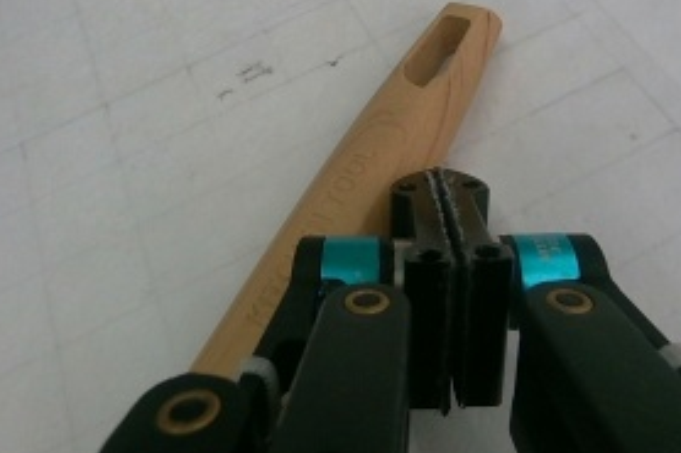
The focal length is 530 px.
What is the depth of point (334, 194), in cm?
9.4
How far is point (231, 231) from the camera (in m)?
0.119
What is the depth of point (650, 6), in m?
0.129
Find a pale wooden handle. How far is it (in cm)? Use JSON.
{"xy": [395, 140], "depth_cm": 9.6}
